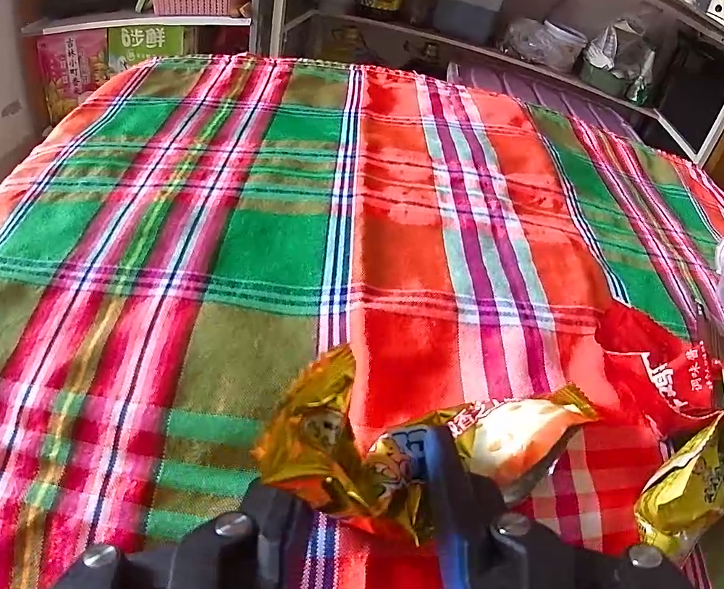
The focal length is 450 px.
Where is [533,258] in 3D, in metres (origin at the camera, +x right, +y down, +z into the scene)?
(0.080, -0.018, 0.197)

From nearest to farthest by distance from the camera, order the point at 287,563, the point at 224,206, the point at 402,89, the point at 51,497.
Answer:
the point at 287,563
the point at 51,497
the point at 224,206
the point at 402,89

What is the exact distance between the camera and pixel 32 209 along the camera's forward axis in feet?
0.56

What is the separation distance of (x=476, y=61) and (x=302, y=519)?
1203 millimetres

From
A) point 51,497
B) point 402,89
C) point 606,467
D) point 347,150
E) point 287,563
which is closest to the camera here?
point 287,563

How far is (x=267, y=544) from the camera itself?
0.239ft

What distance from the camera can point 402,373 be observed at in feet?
0.47

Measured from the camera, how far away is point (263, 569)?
0.07 metres

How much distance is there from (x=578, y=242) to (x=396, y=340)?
126mm

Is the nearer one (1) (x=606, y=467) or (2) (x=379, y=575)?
(2) (x=379, y=575)

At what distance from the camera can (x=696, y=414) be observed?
0.13 meters

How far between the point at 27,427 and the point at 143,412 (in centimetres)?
4.1

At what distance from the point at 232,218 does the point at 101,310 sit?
6.9 centimetres

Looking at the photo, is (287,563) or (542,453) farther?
(542,453)

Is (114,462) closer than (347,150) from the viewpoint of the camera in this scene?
Yes

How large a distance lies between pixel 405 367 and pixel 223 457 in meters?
0.07

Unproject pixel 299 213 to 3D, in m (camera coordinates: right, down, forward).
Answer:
(-0.028, -0.036, 0.193)

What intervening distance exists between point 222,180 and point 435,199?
104 mm

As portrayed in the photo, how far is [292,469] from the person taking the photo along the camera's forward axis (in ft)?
0.29

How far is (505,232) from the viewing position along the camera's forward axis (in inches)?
8.13

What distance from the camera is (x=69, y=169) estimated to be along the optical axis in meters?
0.20

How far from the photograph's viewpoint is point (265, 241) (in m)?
0.18

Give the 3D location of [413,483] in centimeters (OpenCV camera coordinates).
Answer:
(1.2, 4.4, 9.7)
